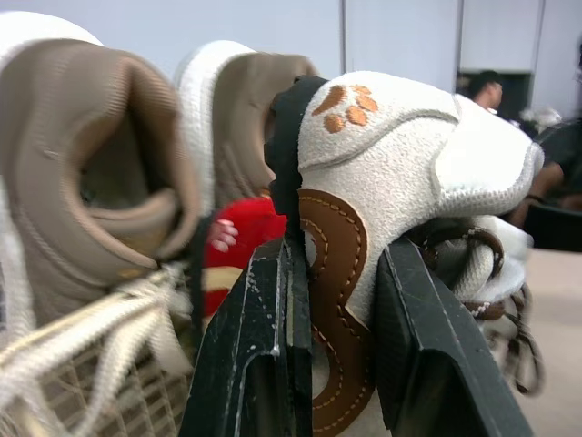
(1) Assess if pixel <137, 279> is at a larger distance from the camera than pixel <480, 186>. Yes or no?
Solution: Yes.
(2) Assess if pixel <352, 200> is at a larger distance from the camera than pixel <195, 245>. Yes or no?
Solution: No.
(3) Assess if pixel <247, 217> is at a larger distance from the camera than pixel <484, 191>. Yes or no?
Solution: Yes.
(4) At what distance from the camera does pixel <500, 284> appear? Give it in m. No need to be exact. Reply in plain English.
Solution: Pixel <500, 284> sits 0.09 m from the camera.
(5) How much distance lies between pixel <480, 186> and pixel <247, 217>, point to point? Give it in m. No need to be exact. Reply in plain English.
Solution: Pixel <480, 186> and pixel <247, 217> are 0.11 m apart.
(6) Now find how far pixel <195, 245> is from pixel <484, 191>. Give it in m. No need to be exact. Reply in plain English.
Solution: Straight-line distance, pixel <484, 191> to pixel <195, 245>: 0.14 m.
(7) how far is it pixel <500, 284> to pixel <352, 200>
Give it in m. No need to be exact. Reply in plain English.
Solution: The direct distance between pixel <500, 284> and pixel <352, 200> works out to 0.05 m.
